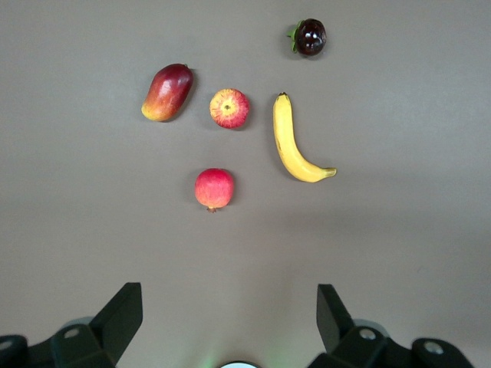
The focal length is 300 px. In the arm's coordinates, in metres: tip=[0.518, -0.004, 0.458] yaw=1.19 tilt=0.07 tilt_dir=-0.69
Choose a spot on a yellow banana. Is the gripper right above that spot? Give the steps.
Yellow banana: pixel (291, 145)
Going straight down, the gripper lands at: (247, 183)
Gap right in the picture ≈ 0.085 m
Gap up in the picture ≈ 0.078 m
Picture right, in the arm's axes = (cos(yaw), sin(yaw)) = (cos(1.19), sin(1.19)) = (0.372, 0.928)
Picture up, in the arm's axes = (-sin(yaw), cos(yaw)) = (-0.928, 0.372)
Move = gap right · picture right + gap up · picture up = 0.085 · (0.372, 0.928) + 0.078 · (-0.928, 0.372) = (-0.041, 0.108) m
Goal = tip + move = (0.518, -0.004) + (-0.041, 0.108) = (0.477, 0.104) m
Distance to move = √((-0.041)² + 0.108²) = 0.116 m
Lined up (within 0.02 m)? 0.116 ≥ 0.02, so no
